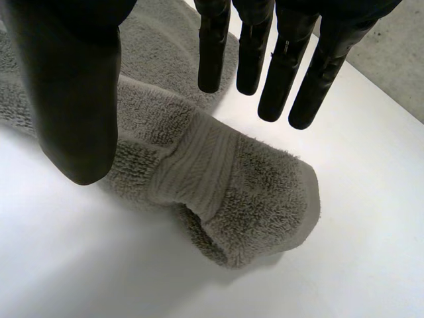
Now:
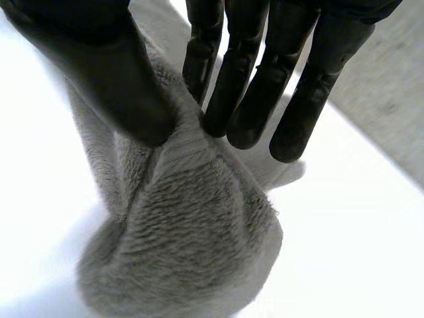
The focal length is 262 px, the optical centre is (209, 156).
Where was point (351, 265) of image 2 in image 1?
[345, 178]
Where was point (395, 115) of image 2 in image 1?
[383, 43]
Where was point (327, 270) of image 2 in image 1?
[326, 183]
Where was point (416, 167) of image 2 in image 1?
[402, 92]
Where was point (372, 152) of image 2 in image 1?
[362, 82]
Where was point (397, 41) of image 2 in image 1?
out of view
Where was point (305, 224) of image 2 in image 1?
[305, 151]
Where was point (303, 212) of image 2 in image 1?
[303, 141]
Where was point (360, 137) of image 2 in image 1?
[349, 69]
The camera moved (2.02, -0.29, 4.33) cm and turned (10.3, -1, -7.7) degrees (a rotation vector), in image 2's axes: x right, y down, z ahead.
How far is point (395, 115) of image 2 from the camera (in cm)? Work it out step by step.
Match in image 1: (383, 43)
Lens distortion: small
Without the rotation = (383, 43) rotated by (-10.3, 1, 7.7) degrees = (391, 117)
Parallax in x = 391 - 395 = -4 px, too small to triangulate
Depth by eye ≈ 53.1 cm
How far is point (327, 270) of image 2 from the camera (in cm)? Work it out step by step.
Match in image 1: (326, 183)
Lens distortion: small
Without the rotation = (326, 183) rotated by (-10.3, 1, 7.7) degrees = (328, 249)
Parallax in y = 249 - 270 = -21 px
Pixels from centre = 249 - 156 = 93 px
Depth = (focal length × move down - pixels from centre × move ahead) / parallax = (262 × (-0.29) - 93 × 4.33) / (-21) = (-75.98 - 402.69) / (-21) = -478.67 / (-21) = 22.8 cm
